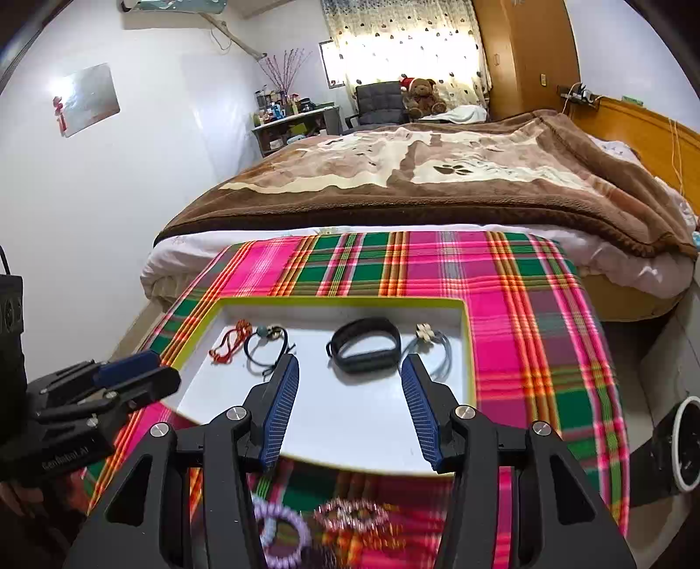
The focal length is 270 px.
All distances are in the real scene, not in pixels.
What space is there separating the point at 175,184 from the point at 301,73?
1.684 meters

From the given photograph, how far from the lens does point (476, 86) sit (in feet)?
5.408

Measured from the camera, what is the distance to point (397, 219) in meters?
0.496

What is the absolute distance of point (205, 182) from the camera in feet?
5.401

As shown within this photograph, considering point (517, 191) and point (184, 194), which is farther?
point (184, 194)

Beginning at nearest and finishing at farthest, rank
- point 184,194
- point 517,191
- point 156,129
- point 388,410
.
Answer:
point 388,410
point 517,191
point 156,129
point 184,194

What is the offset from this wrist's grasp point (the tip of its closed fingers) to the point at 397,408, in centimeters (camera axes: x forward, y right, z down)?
(6.7, 3.8, 5.4)

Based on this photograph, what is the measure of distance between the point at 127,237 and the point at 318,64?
2.248 meters

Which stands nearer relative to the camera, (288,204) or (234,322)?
(234,322)

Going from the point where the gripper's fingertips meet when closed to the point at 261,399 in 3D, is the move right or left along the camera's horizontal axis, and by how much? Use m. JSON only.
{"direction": "left", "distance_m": 0.031}

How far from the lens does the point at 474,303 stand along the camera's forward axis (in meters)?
0.261

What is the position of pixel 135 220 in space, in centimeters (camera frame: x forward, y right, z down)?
(114.1, -121.3, -41.5)

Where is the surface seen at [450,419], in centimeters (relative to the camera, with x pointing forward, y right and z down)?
(7.4, 3.2, 4.0)

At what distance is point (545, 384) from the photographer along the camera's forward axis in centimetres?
17.4

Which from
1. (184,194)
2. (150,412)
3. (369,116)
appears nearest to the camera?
(150,412)

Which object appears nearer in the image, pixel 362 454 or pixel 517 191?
pixel 362 454

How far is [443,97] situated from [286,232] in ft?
7.471

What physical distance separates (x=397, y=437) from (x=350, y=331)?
0.107 metres

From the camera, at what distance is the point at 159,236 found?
27.75 inches

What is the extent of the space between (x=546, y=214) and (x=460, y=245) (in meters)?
0.247

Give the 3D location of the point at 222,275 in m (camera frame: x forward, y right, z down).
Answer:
(0.408, -0.206, -0.030)

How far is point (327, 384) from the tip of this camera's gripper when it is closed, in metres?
0.107

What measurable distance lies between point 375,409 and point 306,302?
12.9cm

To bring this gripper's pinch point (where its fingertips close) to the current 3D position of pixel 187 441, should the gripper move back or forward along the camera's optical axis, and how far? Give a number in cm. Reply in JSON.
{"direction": "back", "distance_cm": 6.5}

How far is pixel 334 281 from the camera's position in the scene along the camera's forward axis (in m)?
0.337

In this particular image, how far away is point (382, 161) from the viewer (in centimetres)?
91.0

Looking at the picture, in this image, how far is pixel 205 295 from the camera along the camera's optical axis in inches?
14.82
